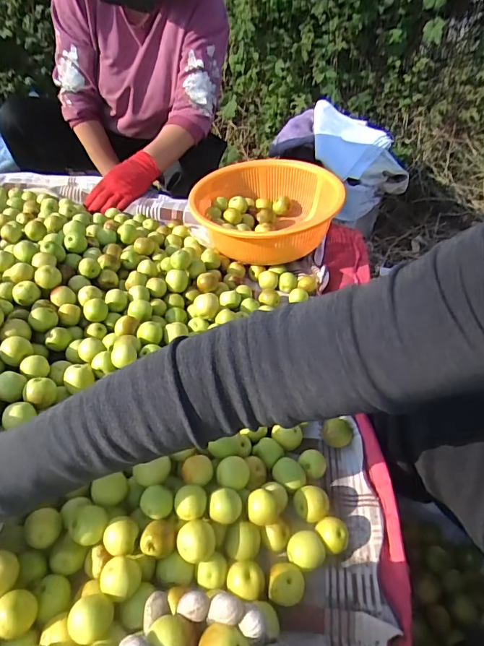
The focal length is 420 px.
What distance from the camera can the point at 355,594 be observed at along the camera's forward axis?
0.38 meters

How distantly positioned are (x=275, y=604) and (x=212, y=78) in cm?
100.6

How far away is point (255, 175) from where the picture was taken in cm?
82.3

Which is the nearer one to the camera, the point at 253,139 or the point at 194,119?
the point at 194,119

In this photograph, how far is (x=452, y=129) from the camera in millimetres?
1896

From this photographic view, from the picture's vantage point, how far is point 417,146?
6.193 ft

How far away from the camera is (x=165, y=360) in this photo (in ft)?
0.97

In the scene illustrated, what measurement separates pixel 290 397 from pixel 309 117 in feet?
5.33

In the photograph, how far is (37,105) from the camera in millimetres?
1118

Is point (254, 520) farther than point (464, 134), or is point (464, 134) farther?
point (464, 134)

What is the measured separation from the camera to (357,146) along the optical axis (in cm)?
145.0

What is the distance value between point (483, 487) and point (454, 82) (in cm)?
197.9

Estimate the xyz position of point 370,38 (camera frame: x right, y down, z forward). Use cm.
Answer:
(52.6, -116.6, 171.8)

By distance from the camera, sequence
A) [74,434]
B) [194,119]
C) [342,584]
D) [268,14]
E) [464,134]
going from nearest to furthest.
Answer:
1. [74,434]
2. [342,584]
3. [194,119]
4. [268,14]
5. [464,134]

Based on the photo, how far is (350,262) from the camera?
0.74 m

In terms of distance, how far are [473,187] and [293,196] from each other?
147.2 centimetres

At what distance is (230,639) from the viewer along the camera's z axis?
0.853 ft

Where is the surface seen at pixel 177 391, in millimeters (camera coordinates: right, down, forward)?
(-44, 47, 287)

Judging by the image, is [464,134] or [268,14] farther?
[464,134]

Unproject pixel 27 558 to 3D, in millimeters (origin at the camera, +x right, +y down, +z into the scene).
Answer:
(-187, 205, 365)

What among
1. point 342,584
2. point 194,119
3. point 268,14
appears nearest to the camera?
point 342,584

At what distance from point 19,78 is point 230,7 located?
106.0cm

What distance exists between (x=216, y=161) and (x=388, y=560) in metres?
1.06
